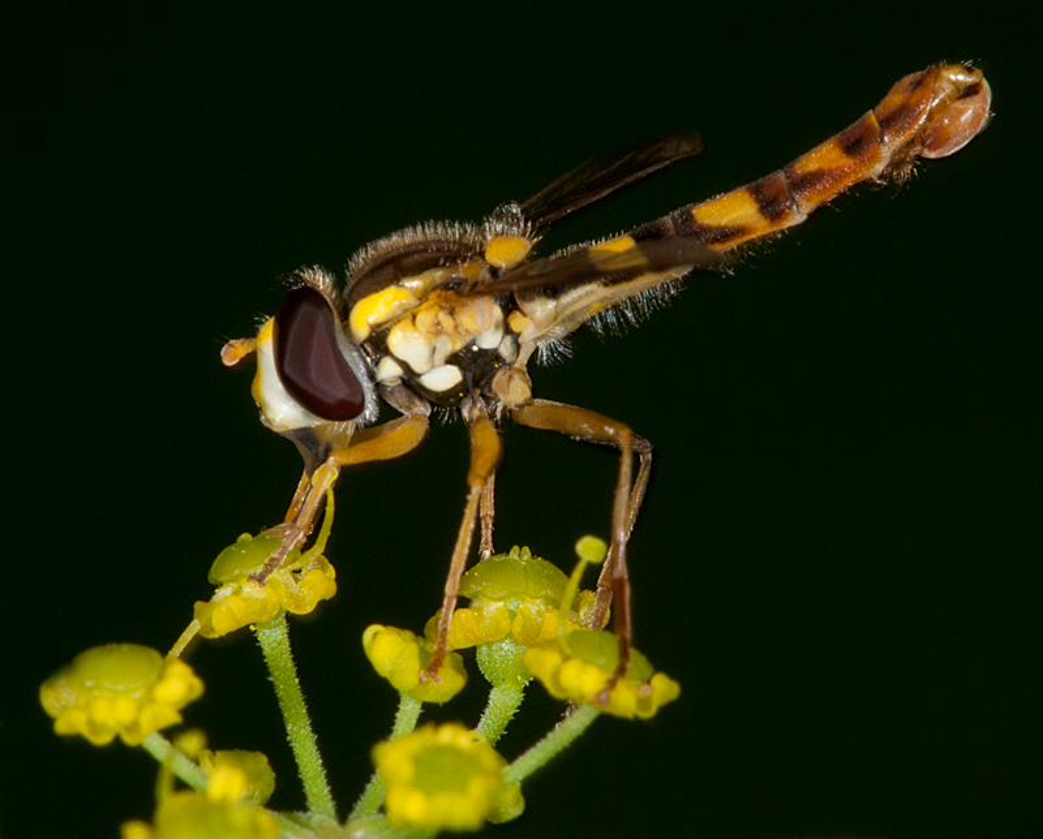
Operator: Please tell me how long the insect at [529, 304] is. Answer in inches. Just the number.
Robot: 0.4
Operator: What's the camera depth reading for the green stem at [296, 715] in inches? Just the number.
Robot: 0.8
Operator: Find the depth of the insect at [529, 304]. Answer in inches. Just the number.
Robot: 1.0
